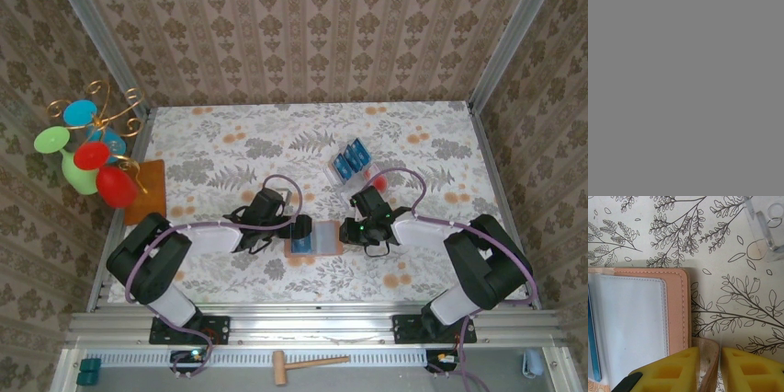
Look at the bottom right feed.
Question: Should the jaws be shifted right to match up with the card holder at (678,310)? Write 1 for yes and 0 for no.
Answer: 0

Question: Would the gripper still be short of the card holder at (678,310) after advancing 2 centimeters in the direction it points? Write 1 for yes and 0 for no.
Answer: 0

